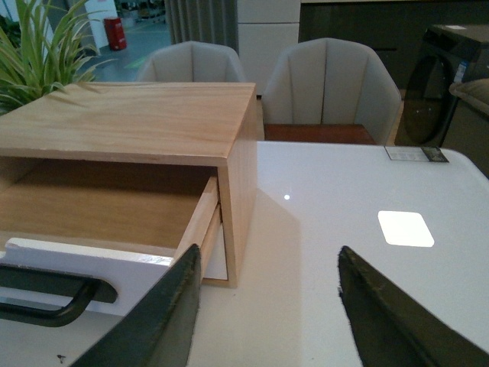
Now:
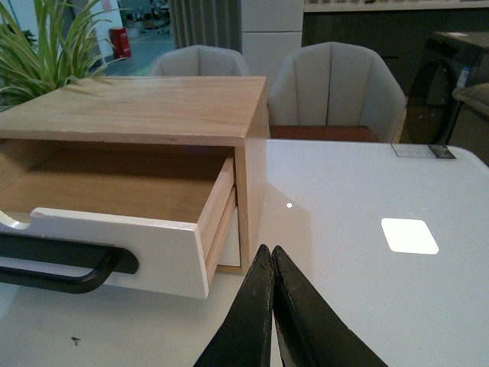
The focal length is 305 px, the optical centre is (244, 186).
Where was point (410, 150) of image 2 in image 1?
[403, 153]
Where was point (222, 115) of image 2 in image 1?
[207, 131]
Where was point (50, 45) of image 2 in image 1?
[34, 49]
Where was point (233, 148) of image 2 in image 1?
[216, 168]
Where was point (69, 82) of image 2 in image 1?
[54, 88]
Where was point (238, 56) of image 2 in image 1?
[231, 52]
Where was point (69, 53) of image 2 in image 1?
[54, 56]
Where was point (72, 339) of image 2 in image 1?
[58, 356]
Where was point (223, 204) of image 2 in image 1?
[206, 225]
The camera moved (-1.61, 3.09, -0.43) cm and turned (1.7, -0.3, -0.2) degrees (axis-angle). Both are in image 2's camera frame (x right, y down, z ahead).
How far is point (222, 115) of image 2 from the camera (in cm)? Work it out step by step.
Same point in image 1: (207, 131)
Lens distortion: small
Corrected for the turn = (207, 131) rotated by (-1.7, 0.3, 0.2) degrees = (209, 140)
Shift in y = 140 − 115 = 25 px
Pixels from centre = 140 − 186 = -46 px
Depth = (focal length × move down − pixels from centre × move ahead) ÷ shift = (305 × 3.09 − (-46) × (-0.43)) ÷ 25 = (942.45 − 19.78) ÷ 25 = 922.67 ÷ 25 = 36.9 cm
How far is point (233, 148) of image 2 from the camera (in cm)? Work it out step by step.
Same point in image 1: (216, 168)
Lens distortion: small
Corrected for the turn = (216, 168) rotated by (-1.7, 0.3, 0.2) degrees = (218, 177)
Shift in y = 177 − 148 = 29 px
Pixels from centre = 177 − 186 = -9 px
Depth = (focal length × move down − pixels from centre × move ahead) ÷ shift = (305 × 3.09 − (-9) × (-0.43)) ÷ 29 = (942.45 − 3.87) ÷ 29 = 938.58 ÷ 29 = 32.4 cm
